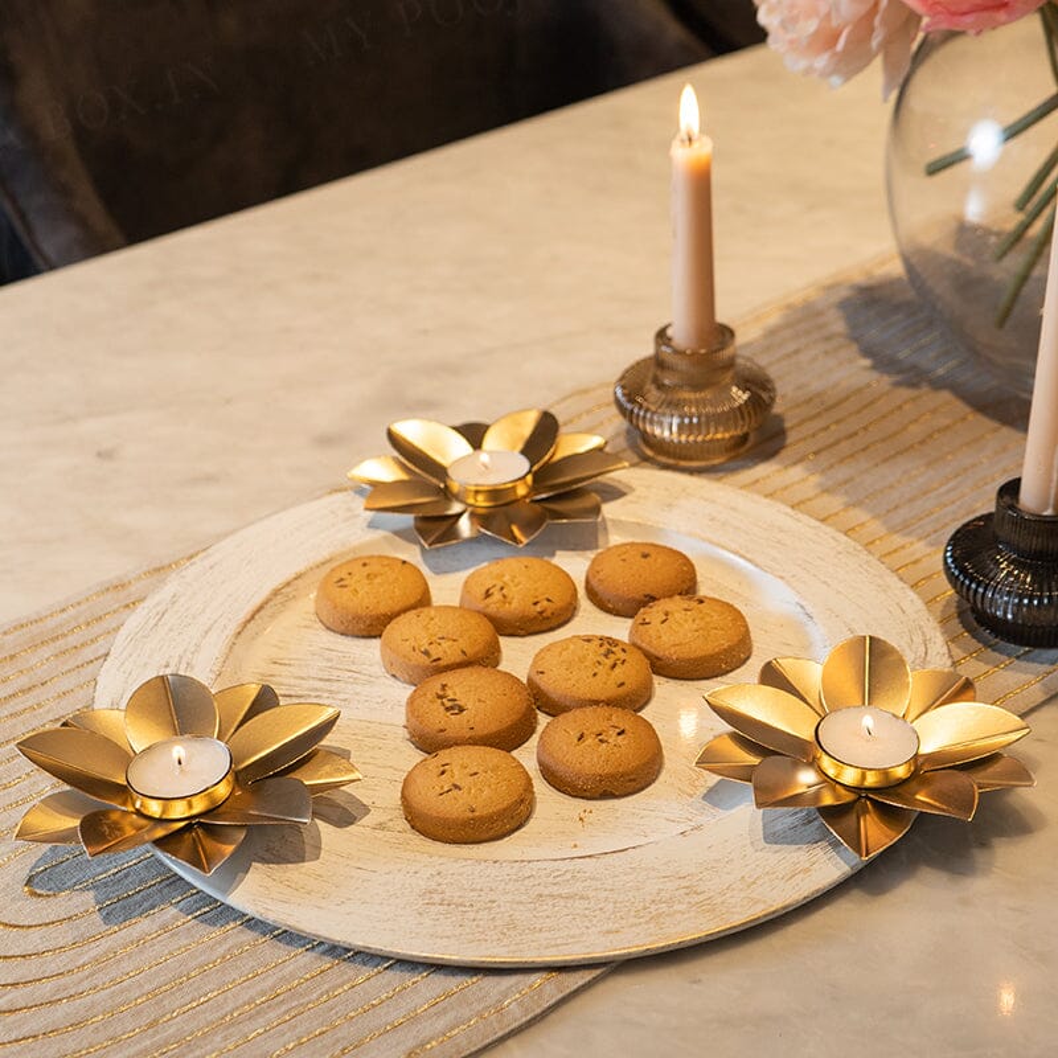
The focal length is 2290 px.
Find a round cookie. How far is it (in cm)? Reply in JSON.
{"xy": [467, 795], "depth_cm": 86.5}
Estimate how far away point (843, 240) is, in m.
1.360
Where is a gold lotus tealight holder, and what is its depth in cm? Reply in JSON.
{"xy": [184, 770], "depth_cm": 85.1}
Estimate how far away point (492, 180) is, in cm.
147.8
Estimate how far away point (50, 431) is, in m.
1.193
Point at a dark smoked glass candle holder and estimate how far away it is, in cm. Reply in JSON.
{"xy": [694, 401], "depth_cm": 111.0}
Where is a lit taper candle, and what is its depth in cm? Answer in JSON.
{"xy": [692, 230], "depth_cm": 107.5}
